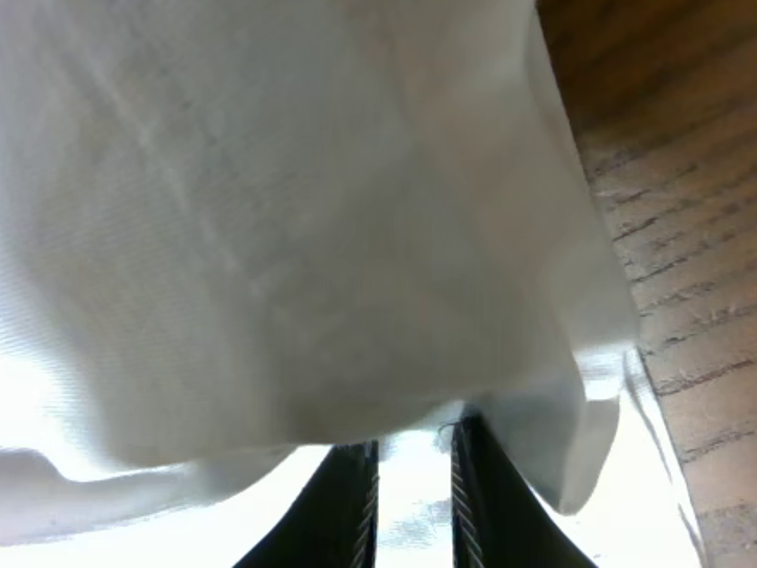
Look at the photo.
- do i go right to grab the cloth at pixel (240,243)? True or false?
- False
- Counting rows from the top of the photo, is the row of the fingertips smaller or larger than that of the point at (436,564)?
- Smaller
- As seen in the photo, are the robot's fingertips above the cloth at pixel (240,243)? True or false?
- False
